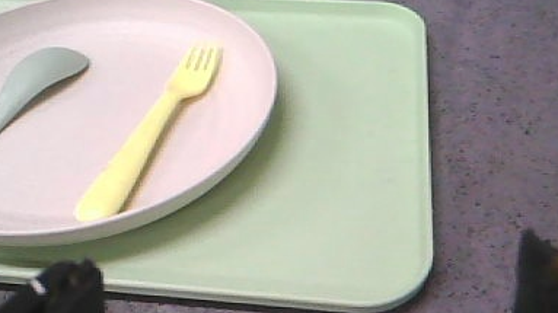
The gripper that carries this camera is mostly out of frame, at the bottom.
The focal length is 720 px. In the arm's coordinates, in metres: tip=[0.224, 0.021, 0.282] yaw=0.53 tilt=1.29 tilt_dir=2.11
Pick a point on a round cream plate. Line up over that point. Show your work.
Round cream plate: at (18, 192)
Where the gripper would land: below the image
Offset right in the image: about -0.159 m
Offset up in the image: about 0.208 m
Image right, in the arm's axes = (cos(yaw), sin(yaw)) = (cos(0.53), sin(0.53)) = (0.863, 0.506)
Image up, in the arm's axes = (-sin(yaw), cos(yaw)) = (-0.506, 0.863)
Move = offset right * image right + offset up * image up = -0.159 * (0.863, 0.506) + 0.208 * (-0.506, 0.863) = (-0.242, 0.099) m
Goal = tip + move = (0.224, 0.021) + (-0.242, 0.099) = (-0.018, 0.120) m
Distance to move = sqrt((-0.242)^2 + 0.099^2) = 0.261 m
Lined up already (within 0.02 m)? 0.261 >= 0.02, so no
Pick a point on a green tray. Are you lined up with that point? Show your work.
Green tray: at (318, 223)
Where the gripper would land: below the image
Offset right in the image: about 0.000 m
Offset up in the image: about 0.182 m
Image right, in the arm's axes = (cos(yaw), sin(yaw)) = (cos(0.53), sin(0.53)) = (0.863, 0.506)
Image up, in the arm's axes = (-sin(yaw), cos(yaw)) = (-0.506, 0.863)
Move = offset right * image right + offset up * image up = 0.000 * (0.863, 0.506) + 0.182 * (-0.506, 0.863) = (-0.092, 0.157) m
Goal = tip + move = (0.224, 0.021) + (-0.092, 0.157) = (0.132, 0.178) m
Distance to move = sqrt((-0.092)^2 + 0.157^2) = 0.182 m
Lined up (within 0.02 m)? 0.182 >= 0.02, so no
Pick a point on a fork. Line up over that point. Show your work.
Fork: at (105, 197)
Where the gripper would land: below the image
Offset right in the image: about -0.108 m
Offset up in the image: about 0.194 m
Image right, in the arm's axes = (cos(yaw), sin(yaw)) = (cos(0.53), sin(0.53)) = (0.863, 0.506)
Image up, in the arm's axes = (-sin(yaw), cos(yaw)) = (-0.506, 0.863)
Move = offset right * image right + offset up * image up = -0.108 * (0.863, 0.506) + 0.194 * (-0.506, 0.863) = (-0.191, 0.113) m
Goal = tip + move = (0.224, 0.021) + (-0.191, 0.113) = (0.033, 0.134) m
Distance to move = sqrt((-0.191)^2 + 0.113^2) = 0.222 m
Lined up already (within 0.02 m)? 0.222 >= 0.02, so no
